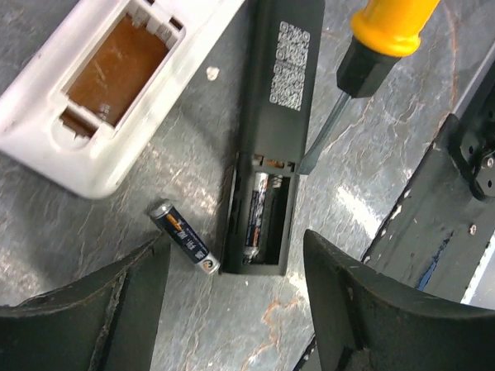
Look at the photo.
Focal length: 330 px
**From the wrist camera view, how far is the screwdriver near 387,26 from the fingertips? No need to be exact.**
Approx. 10 cm.

